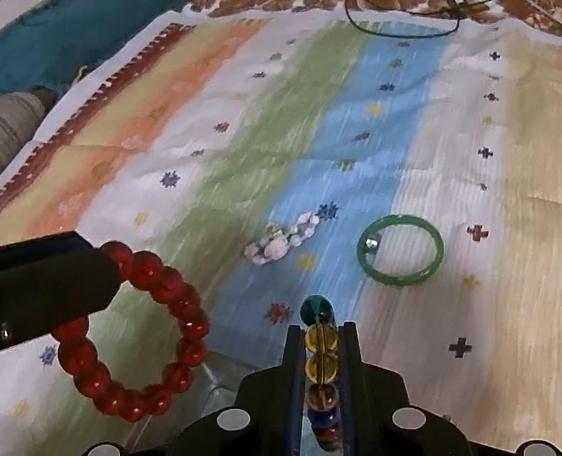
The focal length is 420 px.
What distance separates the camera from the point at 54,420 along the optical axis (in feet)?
0.947

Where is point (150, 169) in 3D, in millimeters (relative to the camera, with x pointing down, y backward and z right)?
(-71, -494, -160)

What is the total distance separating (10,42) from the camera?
742 mm

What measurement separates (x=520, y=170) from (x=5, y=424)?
0.554 metres

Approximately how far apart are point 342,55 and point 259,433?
60.9 cm

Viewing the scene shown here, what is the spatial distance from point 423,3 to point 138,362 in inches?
29.85

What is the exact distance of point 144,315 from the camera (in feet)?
1.140

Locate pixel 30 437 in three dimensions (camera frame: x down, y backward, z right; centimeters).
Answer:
(17.4, -27.9, -22.0)

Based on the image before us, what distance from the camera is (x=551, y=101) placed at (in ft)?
1.433

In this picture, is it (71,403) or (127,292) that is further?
(127,292)

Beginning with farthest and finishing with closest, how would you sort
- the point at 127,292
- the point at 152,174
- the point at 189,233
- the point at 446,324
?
the point at 152,174 → the point at 189,233 → the point at 127,292 → the point at 446,324

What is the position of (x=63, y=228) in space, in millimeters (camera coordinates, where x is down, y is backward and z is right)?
(-2, -456, -261)

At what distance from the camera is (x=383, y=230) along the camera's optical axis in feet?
1.183

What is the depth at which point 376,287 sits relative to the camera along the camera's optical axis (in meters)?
0.325

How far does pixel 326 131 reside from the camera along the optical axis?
1.567 ft

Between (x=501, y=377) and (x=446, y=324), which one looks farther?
(x=446, y=324)

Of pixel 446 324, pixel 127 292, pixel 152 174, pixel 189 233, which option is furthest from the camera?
pixel 152 174

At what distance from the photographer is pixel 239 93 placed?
57.6 cm

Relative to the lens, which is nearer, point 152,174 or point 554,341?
point 554,341

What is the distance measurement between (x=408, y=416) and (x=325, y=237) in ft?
0.985

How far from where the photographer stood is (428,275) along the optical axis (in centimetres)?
31.7

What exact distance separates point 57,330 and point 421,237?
30.0cm

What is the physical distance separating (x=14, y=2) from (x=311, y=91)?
2.988ft
